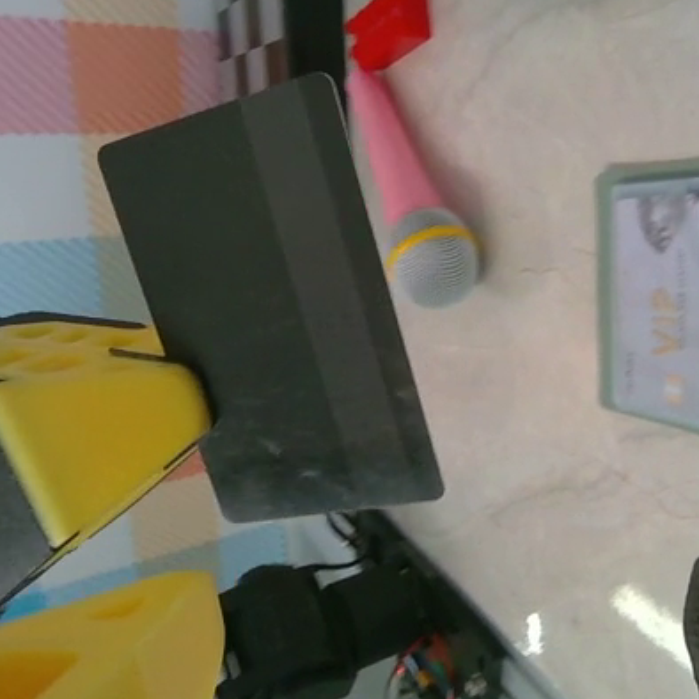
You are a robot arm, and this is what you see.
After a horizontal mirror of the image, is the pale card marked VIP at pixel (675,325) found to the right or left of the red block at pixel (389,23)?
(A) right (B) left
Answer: B
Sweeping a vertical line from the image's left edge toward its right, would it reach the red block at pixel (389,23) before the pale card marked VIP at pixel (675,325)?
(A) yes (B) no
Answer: A
